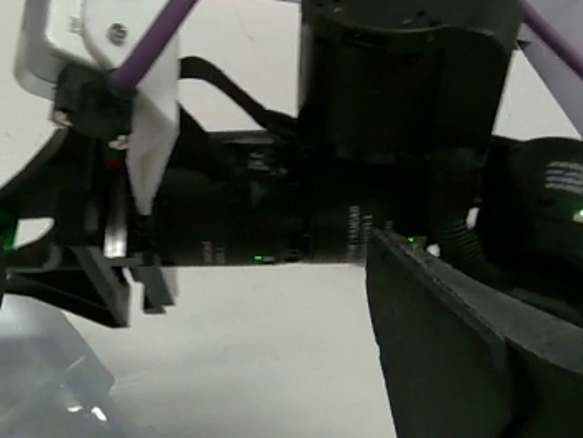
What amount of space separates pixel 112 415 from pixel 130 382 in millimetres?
27

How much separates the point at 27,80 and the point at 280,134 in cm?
10.5

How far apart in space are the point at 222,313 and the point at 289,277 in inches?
2.87

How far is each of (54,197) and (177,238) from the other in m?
0.084

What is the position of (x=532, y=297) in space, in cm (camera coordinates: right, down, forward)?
(7.9, 2.6, 23.2)

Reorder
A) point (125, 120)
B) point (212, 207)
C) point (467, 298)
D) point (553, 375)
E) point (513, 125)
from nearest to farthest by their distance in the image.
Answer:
point (553, 375), point (467, 298), point (125, 120), point (212, 207), point (513, 125)

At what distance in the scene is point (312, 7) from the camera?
0.201 metres

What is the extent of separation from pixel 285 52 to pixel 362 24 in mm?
516

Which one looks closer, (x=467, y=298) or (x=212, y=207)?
(x=467, y=298)

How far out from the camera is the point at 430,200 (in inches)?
9.35

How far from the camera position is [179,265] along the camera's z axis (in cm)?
26.0

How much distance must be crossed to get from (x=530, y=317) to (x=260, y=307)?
0.421m

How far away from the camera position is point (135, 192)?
224 mm

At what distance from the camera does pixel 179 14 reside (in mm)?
174

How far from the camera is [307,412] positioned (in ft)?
1.590

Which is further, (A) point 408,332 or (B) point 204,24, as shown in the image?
(B) point 204,24

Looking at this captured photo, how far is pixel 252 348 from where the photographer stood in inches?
19.27

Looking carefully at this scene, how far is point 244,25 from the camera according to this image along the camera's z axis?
688mm

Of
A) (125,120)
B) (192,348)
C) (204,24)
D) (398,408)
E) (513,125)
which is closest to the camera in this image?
(398,408)

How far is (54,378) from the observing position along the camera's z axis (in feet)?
1.331

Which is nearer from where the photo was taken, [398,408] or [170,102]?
[398,408]

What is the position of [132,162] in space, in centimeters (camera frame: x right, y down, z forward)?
(-5.3, -1.9, 21.1)

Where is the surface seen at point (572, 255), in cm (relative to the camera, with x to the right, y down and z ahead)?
(8.9, 1.1, 22.4)
